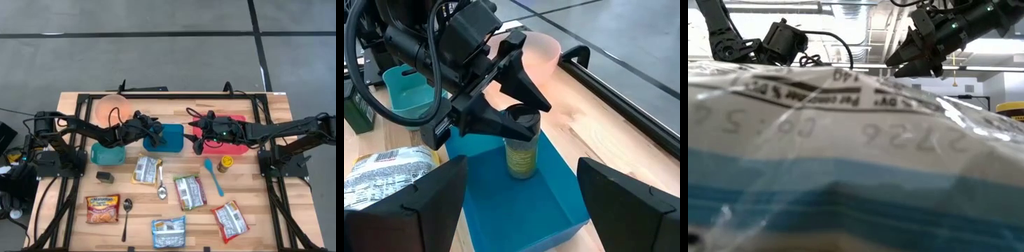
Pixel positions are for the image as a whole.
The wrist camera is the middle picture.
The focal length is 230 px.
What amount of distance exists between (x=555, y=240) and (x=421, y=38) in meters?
0.25

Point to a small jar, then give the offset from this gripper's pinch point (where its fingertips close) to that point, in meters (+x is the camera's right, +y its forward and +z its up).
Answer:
[522,150], offset (0.007, 0.173, -0.011)

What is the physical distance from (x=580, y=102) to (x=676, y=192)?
0.690ft

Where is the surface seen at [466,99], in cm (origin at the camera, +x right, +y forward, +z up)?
(-4.5, 22.3, 2.6)

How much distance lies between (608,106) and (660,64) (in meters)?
2.18

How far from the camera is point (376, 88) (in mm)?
513

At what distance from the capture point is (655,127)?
0.37 metres

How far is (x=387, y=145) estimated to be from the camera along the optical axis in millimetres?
388

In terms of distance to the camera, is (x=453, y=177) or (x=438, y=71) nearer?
(x=453, y=177)

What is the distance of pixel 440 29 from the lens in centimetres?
21.0

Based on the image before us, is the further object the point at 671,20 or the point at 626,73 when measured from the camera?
the point at 671,20

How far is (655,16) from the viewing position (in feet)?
9.72

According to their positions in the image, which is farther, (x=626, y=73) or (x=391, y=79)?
(x=626, y=73)

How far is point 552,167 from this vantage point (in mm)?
298

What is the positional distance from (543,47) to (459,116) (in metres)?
0.35

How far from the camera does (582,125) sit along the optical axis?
402mm

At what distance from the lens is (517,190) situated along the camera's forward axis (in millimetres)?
317

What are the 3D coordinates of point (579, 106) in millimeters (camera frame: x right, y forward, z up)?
(128, 438, 38)
